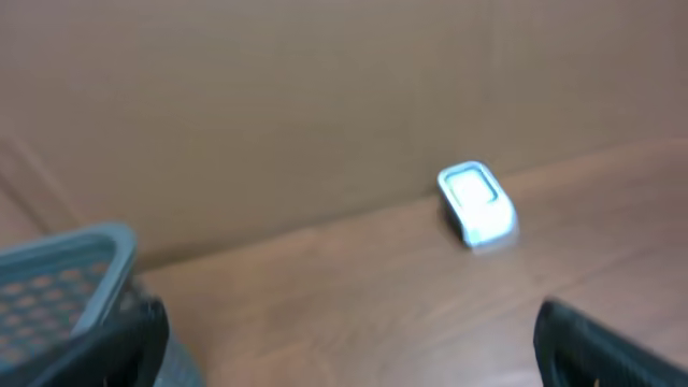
Measured from the camera, the scanner at (475, 202) is sixty-one centimetres away.
Measured from the camera, the point at (576, 163) is seventy-three centimetres away.
Measured from the camera, the point at (641, 271) is fifty-two centimetres away.
Measured from the camera, the point at (367, 321) is fifty-six centimetres away.
Measured from the camera, the point at (154, 352) is nine centimetres away.
Measured from the camera, the point at (268, 22) is fifty-two centimetres away.
Measured from the camera, the farther of the point at (430, 371) and the point at (198, 311) is the point at (198, 311).
